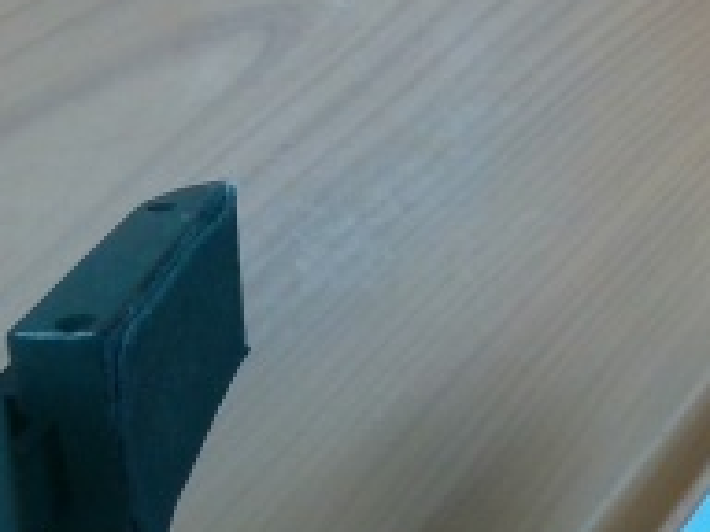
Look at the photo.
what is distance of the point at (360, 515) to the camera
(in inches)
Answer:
5.5in
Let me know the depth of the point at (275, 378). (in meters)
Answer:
0.148m
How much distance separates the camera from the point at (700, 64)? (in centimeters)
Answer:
17.3cm
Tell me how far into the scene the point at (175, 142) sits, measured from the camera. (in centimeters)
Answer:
16.5cm
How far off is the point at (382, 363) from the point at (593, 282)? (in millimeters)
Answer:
44mm
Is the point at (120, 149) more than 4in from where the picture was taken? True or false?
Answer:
true
